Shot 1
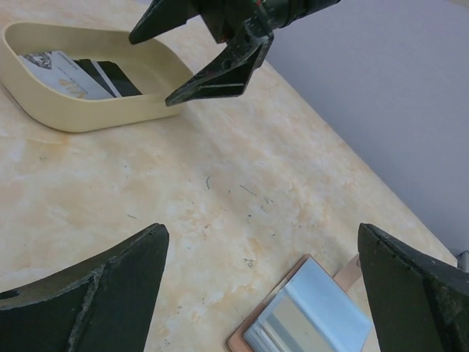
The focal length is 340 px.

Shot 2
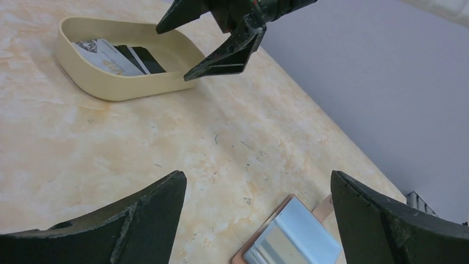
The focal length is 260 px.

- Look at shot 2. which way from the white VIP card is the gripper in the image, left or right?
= right
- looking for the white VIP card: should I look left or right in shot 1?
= left
